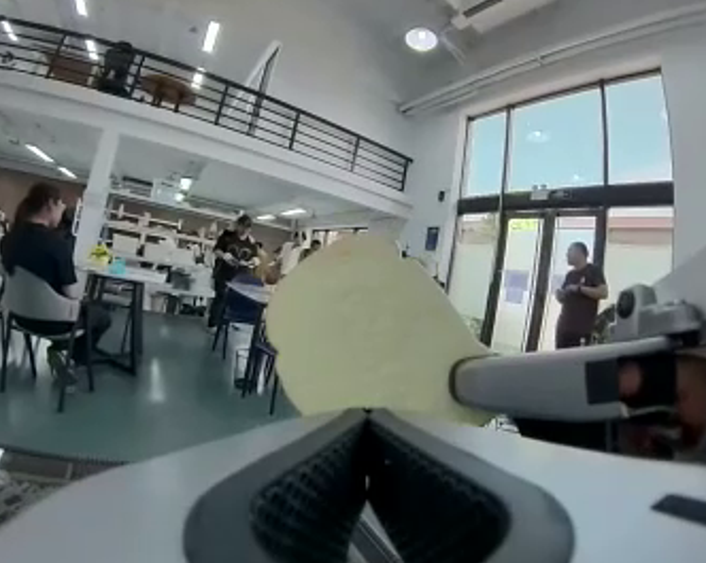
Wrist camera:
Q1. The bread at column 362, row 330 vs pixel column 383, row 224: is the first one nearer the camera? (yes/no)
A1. Yes

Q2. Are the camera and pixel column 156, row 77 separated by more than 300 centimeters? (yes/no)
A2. Yes

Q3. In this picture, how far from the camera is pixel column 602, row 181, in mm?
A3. 3543 millimeters

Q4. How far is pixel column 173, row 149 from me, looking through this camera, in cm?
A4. 391 centimeters

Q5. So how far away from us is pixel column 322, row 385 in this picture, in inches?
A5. 7 inches

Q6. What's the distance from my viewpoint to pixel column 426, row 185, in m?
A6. 5.90 meters

